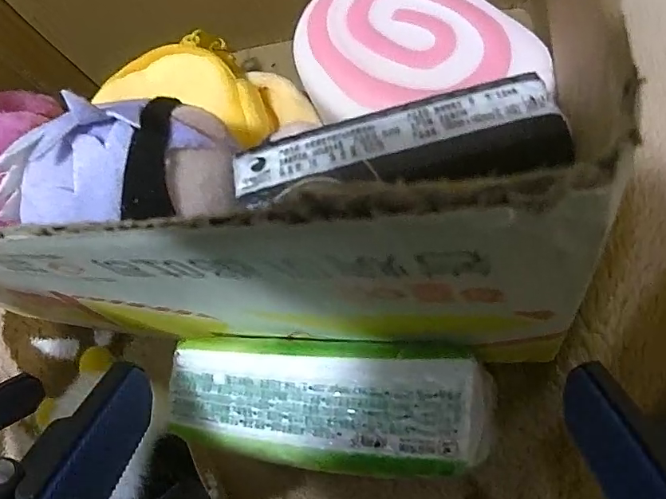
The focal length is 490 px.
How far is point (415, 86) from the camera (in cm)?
11.3
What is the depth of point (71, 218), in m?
0.099
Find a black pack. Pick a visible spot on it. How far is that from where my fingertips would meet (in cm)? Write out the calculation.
Where the fingertips would meet: at (361, 360), depth ≈ 12.9 cm
Black pack: at (407, 150), depth ≈ 8.7 cm
Ahead = object depth - fingertip depth = 8.7 - 12.9 = -4.2 cm
Right of the fingertips ≈ 0.8 cm
Down from the fingertips ≈ -5.0 cm
Distance = √(ahead² + right² + down²) = √((-4.2)² + 0.8² + (-5.0)²) = 6.6 cm
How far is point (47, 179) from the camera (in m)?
0.100
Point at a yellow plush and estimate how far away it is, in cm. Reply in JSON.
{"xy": [208, 87], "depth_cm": 15.8}
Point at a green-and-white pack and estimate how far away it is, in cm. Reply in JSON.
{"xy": [327, 404], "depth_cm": 9.9}
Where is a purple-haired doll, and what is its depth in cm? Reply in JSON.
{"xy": [80, 166], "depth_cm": 9.7}
